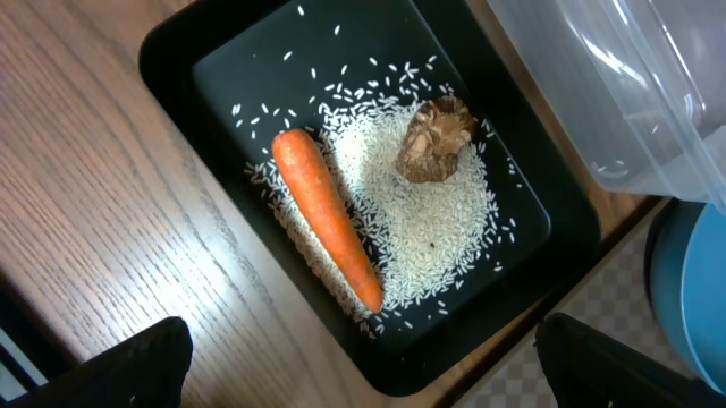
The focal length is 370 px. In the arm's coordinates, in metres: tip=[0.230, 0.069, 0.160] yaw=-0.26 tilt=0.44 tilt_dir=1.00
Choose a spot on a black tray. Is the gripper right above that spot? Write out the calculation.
Black tray: pixel (210, 58)
Where the gripper would land: (331, 247)
Gap right in the image ≈ -0.081 m
Gap up in the image ≈ 0.124 m
Image right, in the arm's axes = (cos(yaw), sin(yaw)) = (cos(-0.26), sin(-0.26)) = (0.966, -0.257)
Image up, in the arm's axes = (-sin(yaw), cos(yaw)) = (0.257, 0.966)
Move = gap right × image right + gap up × image up = -0.081 × (0.966, -0.257) + 0.124 × (0.257, 0.966) = (-0.046, 0.141) m
Target = tip + move = (0.230, 0.069) + (-0.046, 0.141) = (0.184, 0.210) m
Distance to move = √((-0.046)² + 0.141²) = 0.148 m
Lined up (within 0.02 m)? 0.148 ≥ 0.02, so no
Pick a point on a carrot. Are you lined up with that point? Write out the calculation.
Carrot: pixel (298, 158)
Where the gripper would land: (331, 247)
Gap right in the image ≈ -0.021 m
Gap up in the image ≈ 0.056 m
Image right, in the arm's axes = (cos(yaw), sin(yaw)) = (cos(-0.26), sin(-0.26)) = (0.966, -0.257)
Image up, in the arm's axes = (-sin(yaw), cos(yaw)) = (0.257, 0.966)
Move = gap right × image right + gap up × image up = -0.021 × (0.966, -0.257) + 0.056 × (0.257, 0.966) = (-0.006, 0.059) m
Target = tip + move = (0.230, 0.069) + (-0.006, 0.059) = (0.224, 0.128) m
Distance to move = √((-0.006)² + 0.059²) = 0.059 m
Lined up (within 0.02 m)? 0.059 ≥ 0.02, so no
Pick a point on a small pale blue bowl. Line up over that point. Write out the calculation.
Small pale blue bowl: pixel (678, 281)
Where the gripper would land: (331, 247)
Gap right in the image ≈ 0.237 m
Gap up in the image ≈ -0.022 m
Image right, in the arm's axes = (cos(yaw), sin(yaw)) = (cos(-0.26), sin(-0.26)) = (0.966, -0.257)
Image up, in the arm's axes = (-sin(yaw), cos(yaw)) = (0.257, 0.966)
Move = gap right × image right + gap up × image up = 0.237 × (0.966, -0.257) + (-0.022) × (0.257, 0.966) = (0.223, -0.082) m
Target = tip + move = (0.230, 0.069) + (0.223, -0.082) = (0.453, -0.013) m
Distance to move = √(0.223² + (-0.082)²) = 0.238 m
Lined up already (within 0.02 m)? 0.238 ≥ 0.02, so no
